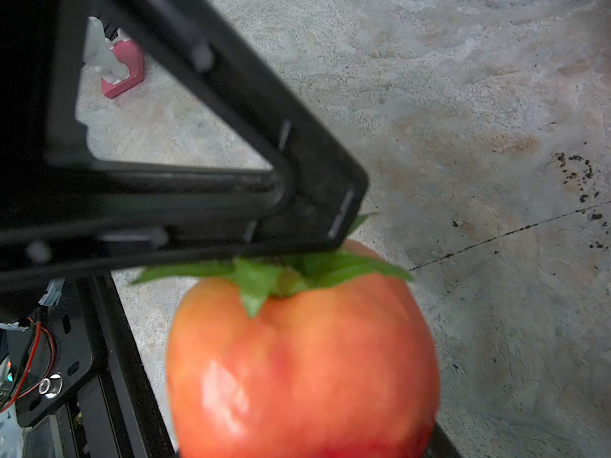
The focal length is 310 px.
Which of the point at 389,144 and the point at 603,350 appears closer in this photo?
the point at 603,350

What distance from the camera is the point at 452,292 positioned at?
0.173 meters

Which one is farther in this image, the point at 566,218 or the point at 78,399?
the point at 78,399

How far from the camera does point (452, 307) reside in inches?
6.74

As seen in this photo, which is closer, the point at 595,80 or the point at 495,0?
the point at 595,80

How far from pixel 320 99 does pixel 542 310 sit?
0.203m

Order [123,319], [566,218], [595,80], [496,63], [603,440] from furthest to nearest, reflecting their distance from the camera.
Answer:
[123,319] → [496,63] → [595,80] → [566,218] → [603,440]

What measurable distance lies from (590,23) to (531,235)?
0.152 meters

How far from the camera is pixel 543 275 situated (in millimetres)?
162

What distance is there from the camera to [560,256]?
162 mm

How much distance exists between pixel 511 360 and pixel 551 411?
24 millimetres

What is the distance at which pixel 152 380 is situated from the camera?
217 millimetres

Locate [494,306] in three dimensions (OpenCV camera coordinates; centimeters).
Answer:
(10.1, 3.9, 16.5)

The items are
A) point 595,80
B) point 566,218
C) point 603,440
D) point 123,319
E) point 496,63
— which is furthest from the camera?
point 123,319

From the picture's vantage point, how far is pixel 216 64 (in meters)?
0.043

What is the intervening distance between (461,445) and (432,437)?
10.7 centimetres

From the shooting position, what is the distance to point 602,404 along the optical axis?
137 mm

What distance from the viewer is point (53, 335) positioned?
0.800 feet

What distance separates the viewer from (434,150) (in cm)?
20.8

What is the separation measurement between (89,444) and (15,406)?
0.069 metres

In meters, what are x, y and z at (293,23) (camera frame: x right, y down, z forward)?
(-0.011, -0.187, 0.302)

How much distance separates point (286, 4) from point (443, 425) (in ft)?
1.173

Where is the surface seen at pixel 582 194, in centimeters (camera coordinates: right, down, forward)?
(15.5, -1.8, 16.9)
